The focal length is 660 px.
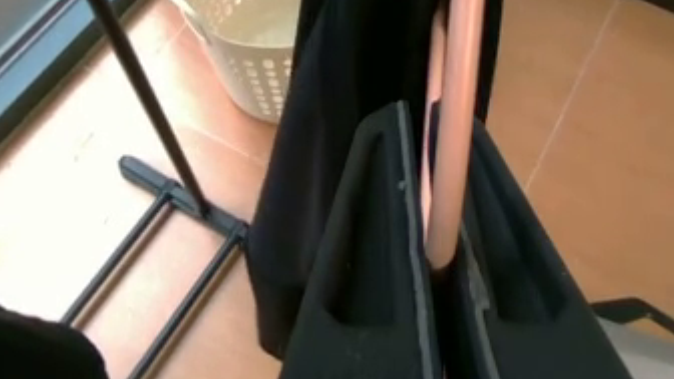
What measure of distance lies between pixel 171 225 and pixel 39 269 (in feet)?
0.823

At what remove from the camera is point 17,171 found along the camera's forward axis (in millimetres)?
1327

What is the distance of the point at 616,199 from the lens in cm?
127.9

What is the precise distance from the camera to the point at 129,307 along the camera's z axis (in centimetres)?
120.4

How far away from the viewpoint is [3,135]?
135.7 cm

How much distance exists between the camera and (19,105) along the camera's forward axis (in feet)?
4.460

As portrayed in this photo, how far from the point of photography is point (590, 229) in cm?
125.4

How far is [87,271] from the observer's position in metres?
1.236

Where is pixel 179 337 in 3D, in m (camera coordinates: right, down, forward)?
(-0.276, 0.261, 1.179)

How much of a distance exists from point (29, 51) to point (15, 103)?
0.416 feet

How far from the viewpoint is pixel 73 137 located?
135.7 cm

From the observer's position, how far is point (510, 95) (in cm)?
138.4

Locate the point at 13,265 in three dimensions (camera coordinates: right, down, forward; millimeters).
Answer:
(-600, 141, 1244)

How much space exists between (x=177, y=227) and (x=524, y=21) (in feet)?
2.934

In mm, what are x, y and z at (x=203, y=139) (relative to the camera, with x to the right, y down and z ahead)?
(-271, -104, 1346)
